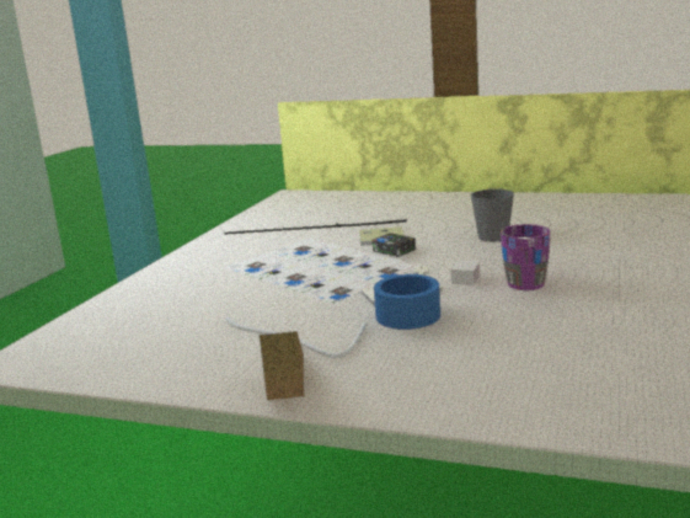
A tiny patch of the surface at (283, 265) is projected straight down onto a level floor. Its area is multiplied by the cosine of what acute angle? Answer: around 0°
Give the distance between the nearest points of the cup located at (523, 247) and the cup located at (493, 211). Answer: around 17.5 cm
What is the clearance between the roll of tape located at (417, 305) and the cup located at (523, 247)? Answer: around 13.0 cm
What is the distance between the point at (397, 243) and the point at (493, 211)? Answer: around 18.8 cm
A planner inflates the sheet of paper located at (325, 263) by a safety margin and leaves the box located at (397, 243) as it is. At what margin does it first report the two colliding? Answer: around 0.8 cm
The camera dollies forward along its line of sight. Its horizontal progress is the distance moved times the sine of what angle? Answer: around 71°
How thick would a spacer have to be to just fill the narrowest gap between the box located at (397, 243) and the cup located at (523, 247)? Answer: around 22.6 cm
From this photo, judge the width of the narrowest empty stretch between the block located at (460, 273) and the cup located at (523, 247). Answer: around 4.6 cm
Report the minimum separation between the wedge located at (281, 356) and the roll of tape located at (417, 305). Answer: around 12.9 cm
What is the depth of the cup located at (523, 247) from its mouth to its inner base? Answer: around 8.1 cm
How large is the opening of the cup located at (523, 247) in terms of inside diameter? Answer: around 6.8 cm
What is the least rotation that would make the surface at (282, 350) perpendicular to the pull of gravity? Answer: around 90°
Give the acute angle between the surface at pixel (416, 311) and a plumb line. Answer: around 0°
